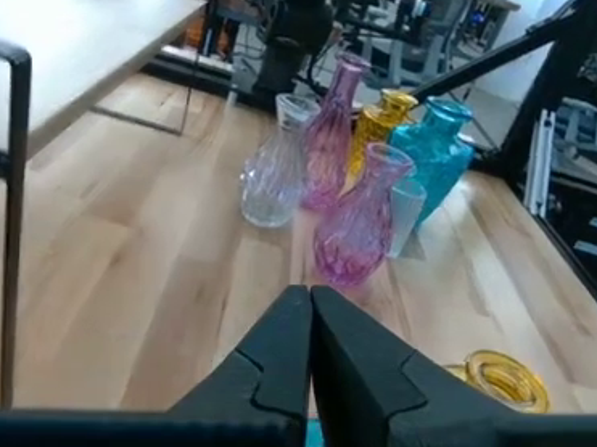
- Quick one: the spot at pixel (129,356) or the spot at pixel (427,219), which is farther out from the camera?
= spot at pixel (427,219)
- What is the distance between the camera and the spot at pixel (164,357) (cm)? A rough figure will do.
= 30
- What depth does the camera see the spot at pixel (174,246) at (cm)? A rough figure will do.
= 40
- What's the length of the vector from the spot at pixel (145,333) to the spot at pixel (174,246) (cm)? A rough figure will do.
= 10
